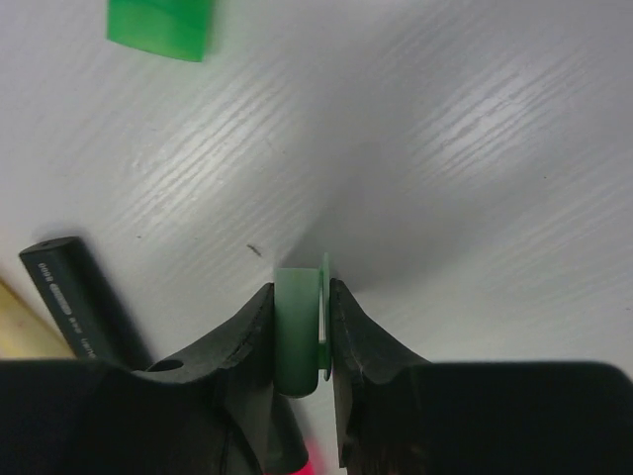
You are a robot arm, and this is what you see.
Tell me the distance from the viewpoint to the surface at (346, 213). 13.7 cm
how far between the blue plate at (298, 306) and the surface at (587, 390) The camera can't see the blue plate from here.
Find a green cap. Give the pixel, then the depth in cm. (297, 332), 12.5 cm
